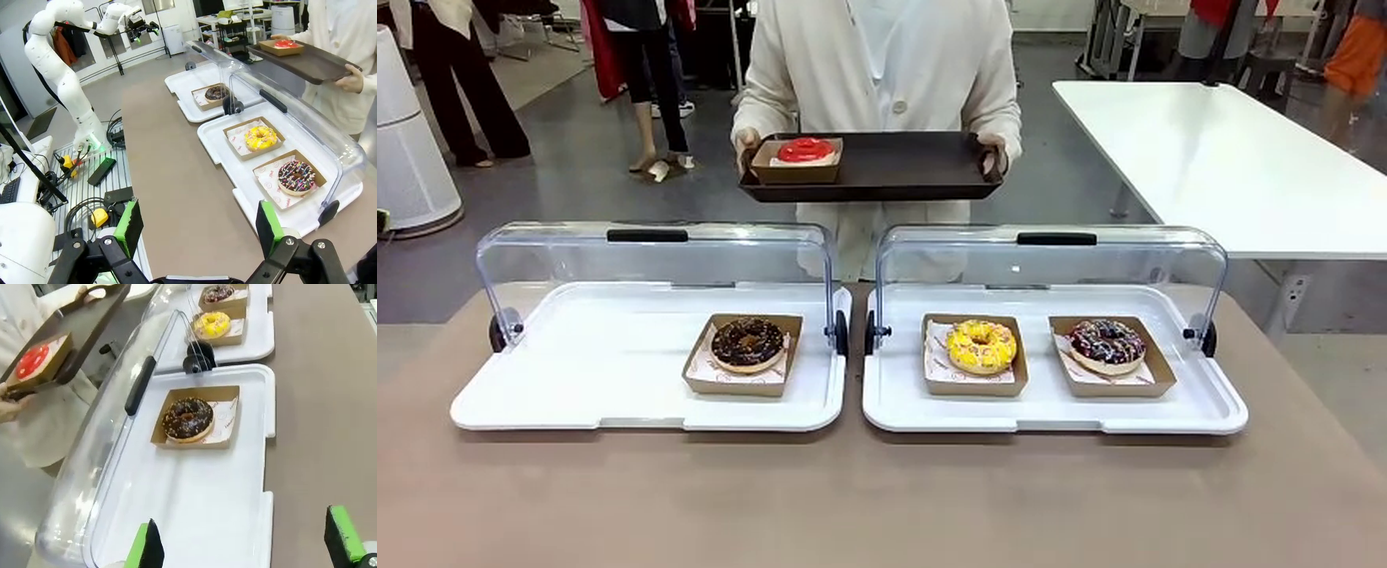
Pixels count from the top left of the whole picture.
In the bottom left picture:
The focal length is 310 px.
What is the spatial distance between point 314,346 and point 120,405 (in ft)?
1.505

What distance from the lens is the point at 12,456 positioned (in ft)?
7.133

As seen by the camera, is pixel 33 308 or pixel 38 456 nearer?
pixel 33 308

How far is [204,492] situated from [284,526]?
0.434 feet

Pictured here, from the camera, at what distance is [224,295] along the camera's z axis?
0.806 m

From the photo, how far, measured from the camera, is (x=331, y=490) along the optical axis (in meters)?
0.400

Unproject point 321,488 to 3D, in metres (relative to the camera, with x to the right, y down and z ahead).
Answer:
(0.192, 0.090, 0.407)

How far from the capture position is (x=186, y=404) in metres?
0.558

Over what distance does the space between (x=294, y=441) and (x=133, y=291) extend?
3.331 feet

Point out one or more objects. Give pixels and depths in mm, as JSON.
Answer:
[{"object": "choc donut", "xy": [187, 418], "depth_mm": 535}]

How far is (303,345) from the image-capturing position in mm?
623

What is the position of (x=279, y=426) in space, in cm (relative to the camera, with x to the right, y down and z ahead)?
(15.4, 0.0, 50.2)

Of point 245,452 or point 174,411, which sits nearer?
point 245,452

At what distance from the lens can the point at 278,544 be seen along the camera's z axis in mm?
375

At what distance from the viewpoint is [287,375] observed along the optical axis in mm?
575

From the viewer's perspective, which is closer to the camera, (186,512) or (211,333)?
(186,512)

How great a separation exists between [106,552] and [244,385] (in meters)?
0.386

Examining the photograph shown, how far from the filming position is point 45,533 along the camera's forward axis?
294 millimetres
